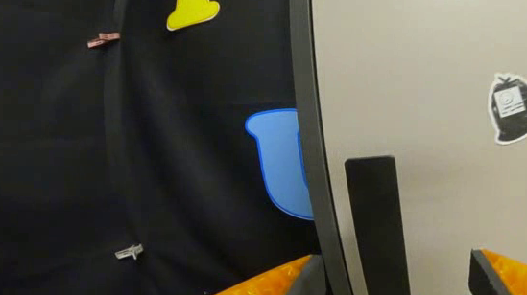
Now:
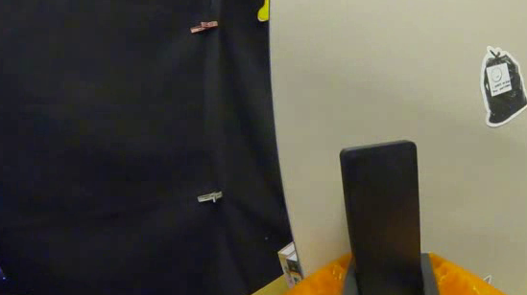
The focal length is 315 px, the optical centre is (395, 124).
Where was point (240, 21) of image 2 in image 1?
[146, 33]
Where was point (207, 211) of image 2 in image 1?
[130, 268]
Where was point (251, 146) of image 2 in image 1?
[166, 188]
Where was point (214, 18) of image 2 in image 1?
[115, 29]
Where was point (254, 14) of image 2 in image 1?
[162, 24]
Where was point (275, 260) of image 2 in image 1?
out of view
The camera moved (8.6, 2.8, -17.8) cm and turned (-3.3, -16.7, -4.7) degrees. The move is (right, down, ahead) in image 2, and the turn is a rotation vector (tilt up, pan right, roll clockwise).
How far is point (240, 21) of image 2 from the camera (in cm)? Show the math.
Match in image 1: (146, 33)
Lens distortion: too large to triangulate
Depth ≈ 98.7 cm
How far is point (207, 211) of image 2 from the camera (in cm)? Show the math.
Match in image 1: (130, 268)
Lens distortion: too large to triangulate
Depth ≈ 95.6 cm
